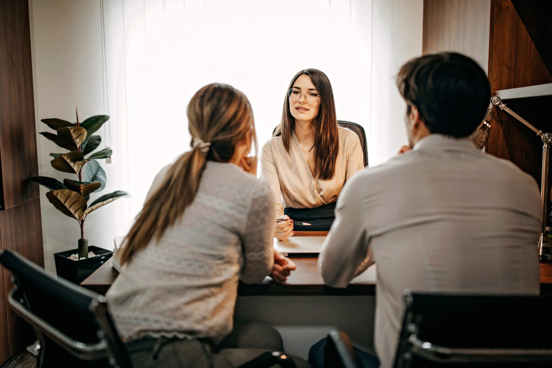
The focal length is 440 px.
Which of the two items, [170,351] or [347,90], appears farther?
[347,90]

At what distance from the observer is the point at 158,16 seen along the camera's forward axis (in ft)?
10.5

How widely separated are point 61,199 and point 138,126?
95 cm

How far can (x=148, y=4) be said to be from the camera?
318cm

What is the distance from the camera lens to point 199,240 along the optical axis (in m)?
1.07

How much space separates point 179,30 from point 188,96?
0.48 m

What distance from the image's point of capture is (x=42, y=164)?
3.10 metres

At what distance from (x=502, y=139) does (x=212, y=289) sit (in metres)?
1.71

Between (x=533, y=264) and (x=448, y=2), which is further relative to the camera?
(x=448, y=2)

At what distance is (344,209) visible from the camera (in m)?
1.04

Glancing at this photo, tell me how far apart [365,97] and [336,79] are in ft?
0.87

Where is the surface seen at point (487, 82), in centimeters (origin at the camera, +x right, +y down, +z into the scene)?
(48, -23, 98)

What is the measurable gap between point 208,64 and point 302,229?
176 cm

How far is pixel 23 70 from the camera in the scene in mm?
2654

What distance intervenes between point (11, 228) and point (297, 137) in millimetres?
1674

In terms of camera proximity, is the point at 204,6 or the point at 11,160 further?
the point at 204,6

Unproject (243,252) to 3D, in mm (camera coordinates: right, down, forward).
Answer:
(-91, 190, 1212)

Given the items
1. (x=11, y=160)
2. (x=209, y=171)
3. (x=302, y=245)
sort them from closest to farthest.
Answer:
1. (x=209, y=171)
2. (x=302, y=245)
3. (x=11, y=160)

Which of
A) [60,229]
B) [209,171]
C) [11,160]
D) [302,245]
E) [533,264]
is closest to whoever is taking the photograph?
[533,264]

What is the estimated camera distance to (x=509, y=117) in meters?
2.12

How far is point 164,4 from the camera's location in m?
3.19

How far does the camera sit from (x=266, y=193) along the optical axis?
1.13m

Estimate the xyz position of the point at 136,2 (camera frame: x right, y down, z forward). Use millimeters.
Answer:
(-1013, -1316, 3172)
